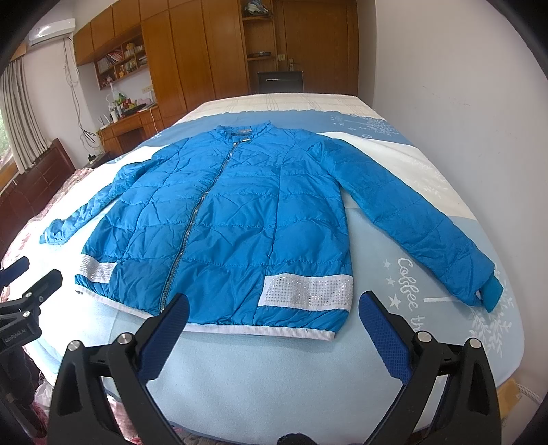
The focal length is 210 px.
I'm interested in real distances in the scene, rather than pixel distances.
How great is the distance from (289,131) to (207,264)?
424mm

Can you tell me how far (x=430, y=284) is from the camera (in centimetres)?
20.3

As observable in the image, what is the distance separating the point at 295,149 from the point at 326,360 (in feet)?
1.298

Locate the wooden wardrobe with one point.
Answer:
(192,58)

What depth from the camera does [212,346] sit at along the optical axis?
184mm

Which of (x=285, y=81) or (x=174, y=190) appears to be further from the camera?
(x=285, y=81)

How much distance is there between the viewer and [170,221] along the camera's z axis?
288 millimetres

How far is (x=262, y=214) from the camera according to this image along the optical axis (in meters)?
0.279

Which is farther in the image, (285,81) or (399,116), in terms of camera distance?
(285,81)

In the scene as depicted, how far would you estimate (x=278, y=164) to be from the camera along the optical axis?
0.385 m

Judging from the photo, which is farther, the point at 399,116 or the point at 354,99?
the point at 399,116

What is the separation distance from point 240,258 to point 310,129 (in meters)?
0.489

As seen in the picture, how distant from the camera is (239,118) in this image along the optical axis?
2.309 ft

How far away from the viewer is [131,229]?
0.296 metres

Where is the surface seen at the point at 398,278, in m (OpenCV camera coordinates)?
(0.148, 0.053, 0.217)

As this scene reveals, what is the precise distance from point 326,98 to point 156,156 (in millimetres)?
912

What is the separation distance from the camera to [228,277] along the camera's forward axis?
220 millimetres

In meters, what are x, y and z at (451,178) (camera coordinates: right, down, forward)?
(0.945, -0.294, 0.801)
